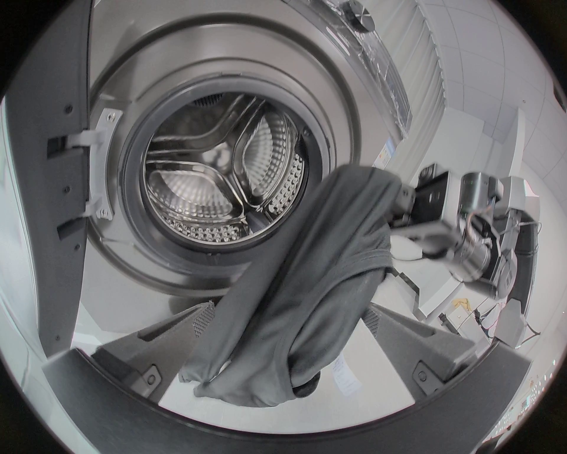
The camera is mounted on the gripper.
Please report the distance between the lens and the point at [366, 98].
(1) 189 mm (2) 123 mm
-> 1
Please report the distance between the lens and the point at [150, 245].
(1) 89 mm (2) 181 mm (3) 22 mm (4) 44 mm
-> 2
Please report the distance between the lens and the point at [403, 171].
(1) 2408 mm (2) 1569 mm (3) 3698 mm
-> 2
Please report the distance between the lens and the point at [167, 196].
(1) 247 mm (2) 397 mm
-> 2
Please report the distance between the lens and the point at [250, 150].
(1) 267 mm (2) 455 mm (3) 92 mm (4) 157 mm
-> 2
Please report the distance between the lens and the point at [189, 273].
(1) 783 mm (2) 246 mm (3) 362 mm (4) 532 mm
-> 2
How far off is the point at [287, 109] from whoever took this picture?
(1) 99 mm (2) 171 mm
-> 2
